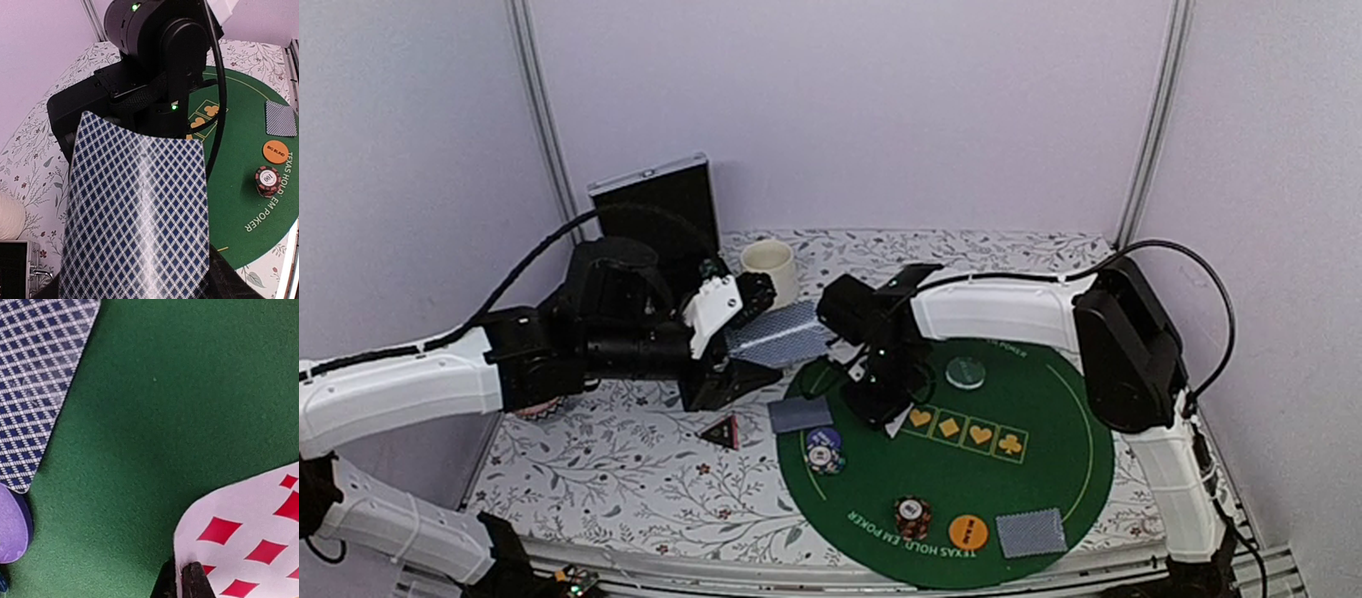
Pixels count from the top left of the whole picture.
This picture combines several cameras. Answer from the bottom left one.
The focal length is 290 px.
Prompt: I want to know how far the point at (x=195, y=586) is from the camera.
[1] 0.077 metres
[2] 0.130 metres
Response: [1] 0.077 metres

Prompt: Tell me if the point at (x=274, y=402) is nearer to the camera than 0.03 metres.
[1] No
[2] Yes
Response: [1] No

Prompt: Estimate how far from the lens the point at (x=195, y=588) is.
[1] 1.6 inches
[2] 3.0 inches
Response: [2] 3.0 inches

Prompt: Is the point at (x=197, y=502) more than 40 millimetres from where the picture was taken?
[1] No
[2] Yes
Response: [2] Yes

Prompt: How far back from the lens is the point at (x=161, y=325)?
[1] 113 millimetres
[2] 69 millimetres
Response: [2] 69 millimetres

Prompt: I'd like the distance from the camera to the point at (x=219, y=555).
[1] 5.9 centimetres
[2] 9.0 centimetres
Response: [2] 9.0 centimetres

